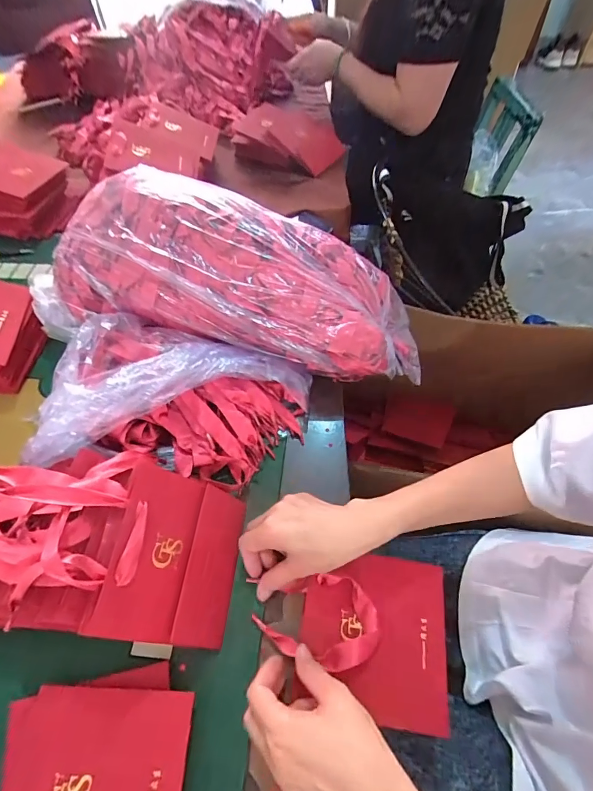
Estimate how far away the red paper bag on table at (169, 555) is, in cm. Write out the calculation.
Endpoints: (198, 480), (146, 643)
True size: about 15.8 cm
Size in the image = sqrt((198 - 146)^2 + (643 - 480)^2) = 171 px
Focal length: about 400 px
Depth = focal length * true size / size in the image = 400 * 15.8 / 171 = 37.0 cm
